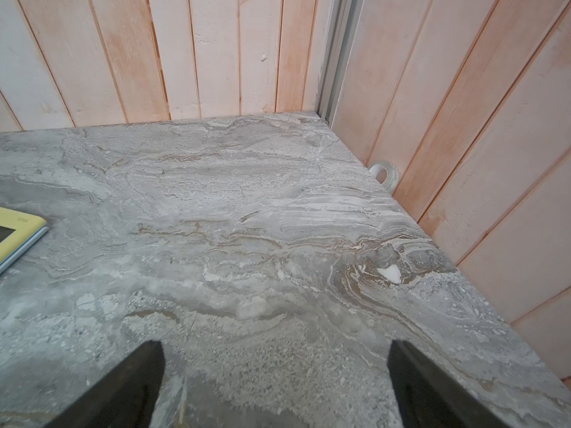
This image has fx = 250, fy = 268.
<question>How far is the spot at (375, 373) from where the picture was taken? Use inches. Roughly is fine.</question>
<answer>Roughly 7 in.</answer>
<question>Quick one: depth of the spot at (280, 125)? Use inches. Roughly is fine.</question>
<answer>Somewhere near 17 in.</answer>
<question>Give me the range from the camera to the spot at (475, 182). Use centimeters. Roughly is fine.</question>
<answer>Roughly 27 cm.</answer>
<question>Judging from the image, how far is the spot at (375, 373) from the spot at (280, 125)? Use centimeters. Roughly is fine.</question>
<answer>I get 35 cm.</answer>
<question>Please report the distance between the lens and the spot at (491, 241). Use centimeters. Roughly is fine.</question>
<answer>The camera is 27 cm from the spot at (491, 241).</answer>
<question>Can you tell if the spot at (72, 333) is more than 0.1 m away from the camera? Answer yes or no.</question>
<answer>Yes</answer>
